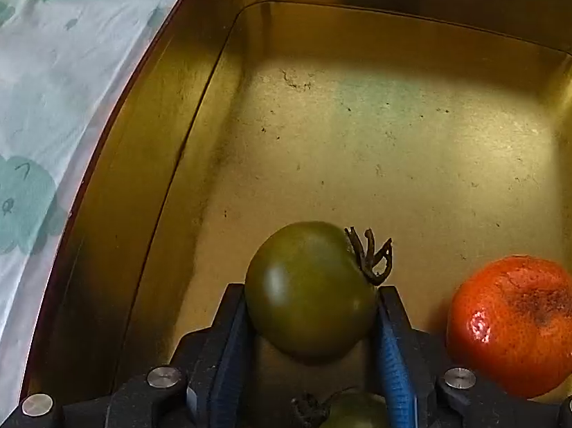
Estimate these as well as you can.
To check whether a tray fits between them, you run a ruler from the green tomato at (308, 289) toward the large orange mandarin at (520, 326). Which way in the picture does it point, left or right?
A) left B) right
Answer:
B)
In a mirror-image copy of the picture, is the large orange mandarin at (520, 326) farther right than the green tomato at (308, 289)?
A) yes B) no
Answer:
B)
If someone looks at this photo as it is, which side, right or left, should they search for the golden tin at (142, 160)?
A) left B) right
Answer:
A)
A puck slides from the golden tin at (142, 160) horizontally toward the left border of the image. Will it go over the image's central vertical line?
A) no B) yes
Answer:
A)
